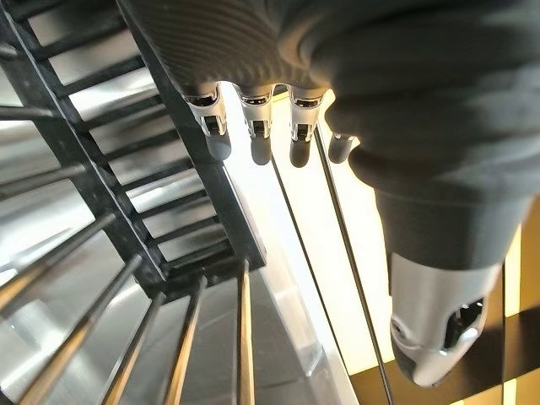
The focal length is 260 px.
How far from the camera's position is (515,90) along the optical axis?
0.041m

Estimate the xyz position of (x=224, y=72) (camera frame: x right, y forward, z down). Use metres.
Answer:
(-0.016, 0.080, -0.044)

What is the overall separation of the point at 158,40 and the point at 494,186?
3.30 inches

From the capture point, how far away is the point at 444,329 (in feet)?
0.213

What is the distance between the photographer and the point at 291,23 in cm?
5.3

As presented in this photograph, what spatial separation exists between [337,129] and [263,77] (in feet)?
0.112

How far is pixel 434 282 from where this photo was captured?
0.059 metres

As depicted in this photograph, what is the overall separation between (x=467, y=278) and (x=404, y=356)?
0.035 m

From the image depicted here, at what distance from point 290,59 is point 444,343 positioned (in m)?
0.081

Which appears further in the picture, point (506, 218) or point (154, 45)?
point (154, 45)

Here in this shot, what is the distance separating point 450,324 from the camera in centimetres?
6.4

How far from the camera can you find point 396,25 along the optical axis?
4.3 cm

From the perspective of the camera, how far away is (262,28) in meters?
0.062

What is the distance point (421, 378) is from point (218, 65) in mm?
109

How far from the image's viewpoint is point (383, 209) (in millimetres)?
62

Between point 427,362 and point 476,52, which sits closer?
point 476,52

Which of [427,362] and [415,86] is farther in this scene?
[427,362]

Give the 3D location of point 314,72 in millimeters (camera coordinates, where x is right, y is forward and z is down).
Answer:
(9, 61, -34)

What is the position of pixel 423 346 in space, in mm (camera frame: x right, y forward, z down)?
(39, 70, 34)

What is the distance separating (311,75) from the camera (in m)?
0.064
